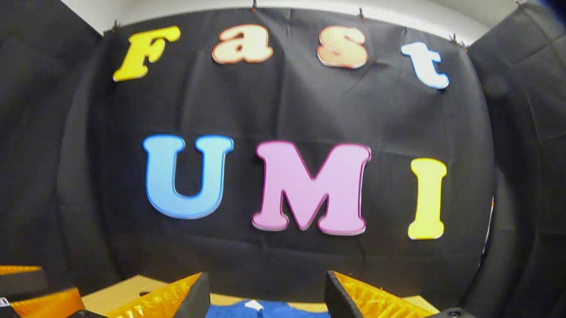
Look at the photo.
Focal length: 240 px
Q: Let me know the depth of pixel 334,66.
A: 0.847 m
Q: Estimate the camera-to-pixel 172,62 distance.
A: 0.811 m
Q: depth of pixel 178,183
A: 0.757 m
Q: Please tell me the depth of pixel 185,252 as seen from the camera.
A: 0.723 m
